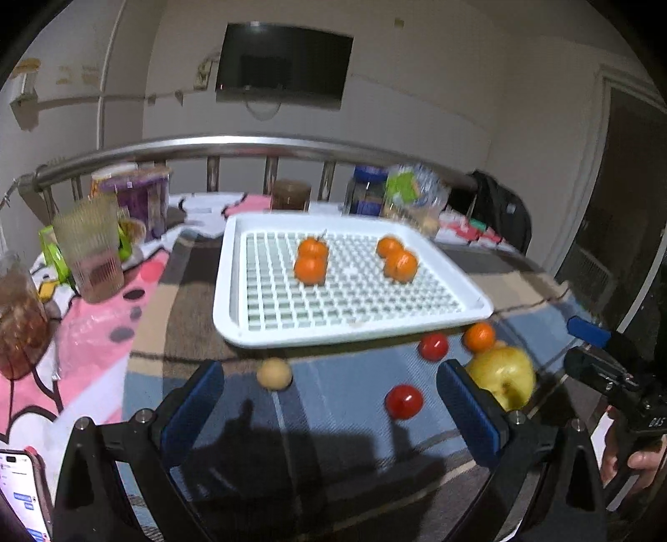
Q1. Judging by the image, how wide do you think the tan fruit is?
A1. Maybe 1.1 in.

Q2. dist the checked blanket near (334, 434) to the red tomato near (403, 401)?
A2. approx 2.3 in

Q3. How far off is the checked blanket from whoever took this picture?
A3. Looks like 6.6 in.

